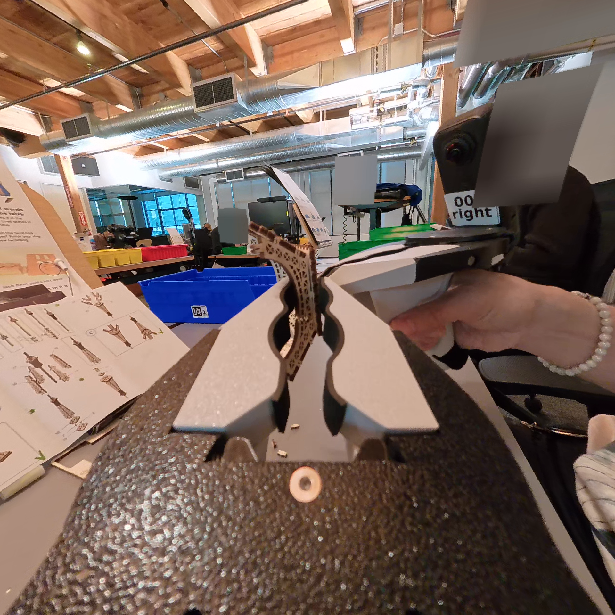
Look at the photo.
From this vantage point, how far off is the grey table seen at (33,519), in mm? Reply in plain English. Along the camera's viewing axis, the grey table seen at (33,519) is 189 millimeters out.
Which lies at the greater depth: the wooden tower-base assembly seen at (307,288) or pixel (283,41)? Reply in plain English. Seen from the camera, of the wooden tower-base assembly seen at (307,288) and pixel (283,41) the further one is pixel (283,41).
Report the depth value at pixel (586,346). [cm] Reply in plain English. The distance between the lens and pixel (586,346) is 18.8 centimeters.
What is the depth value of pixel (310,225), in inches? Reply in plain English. Pixel (310,225) sits 48.8 inches from the camera.
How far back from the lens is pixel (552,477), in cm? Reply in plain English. The range from the camera to pixel (552,477) is 23.7 centimeters.
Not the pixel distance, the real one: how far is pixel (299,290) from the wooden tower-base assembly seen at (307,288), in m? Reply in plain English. The distance from pixel (299,290) to the wooden tower-base assembly seen at (307,288) is 0.004 meters.
